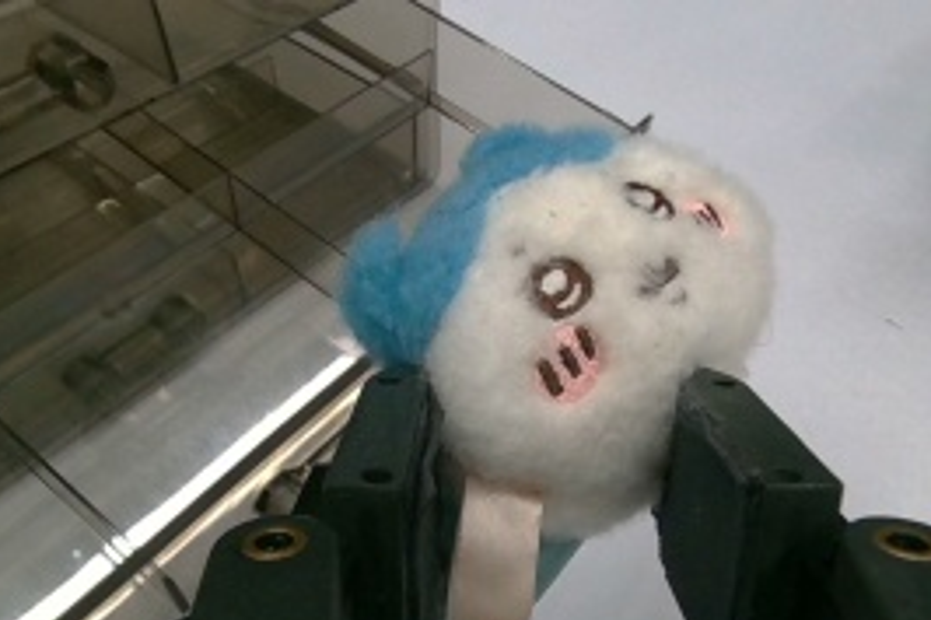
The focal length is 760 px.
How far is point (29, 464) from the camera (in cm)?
18.4
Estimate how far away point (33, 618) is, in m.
0.166
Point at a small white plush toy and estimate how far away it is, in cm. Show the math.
Position in the image: (575, 281)
Edges: (421, 224), (660, 470)
Size in the image = √((660 - 421)² + (470 - 224)²) = 343 px
True size ≈ 4.0 cm
Depth = focal length · true size / size in the image = 760 · 4.0 / 343 = 8.9 cm
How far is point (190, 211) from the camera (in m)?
0.176
